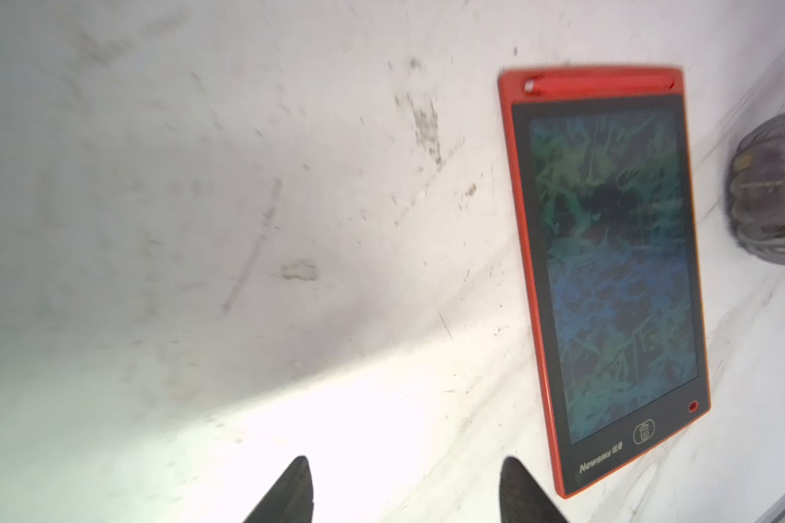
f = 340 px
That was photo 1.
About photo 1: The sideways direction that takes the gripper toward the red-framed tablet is right.
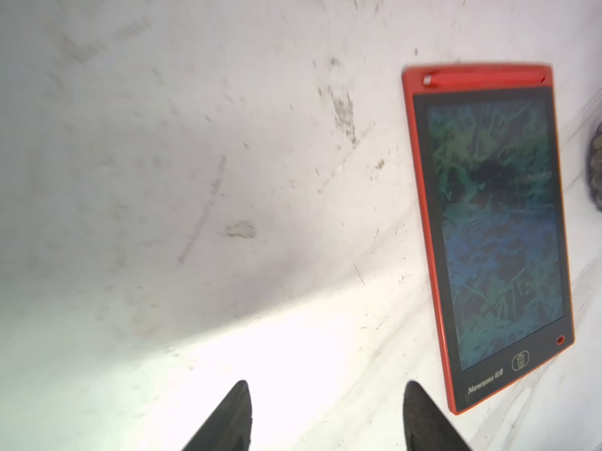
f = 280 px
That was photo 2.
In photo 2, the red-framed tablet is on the right.
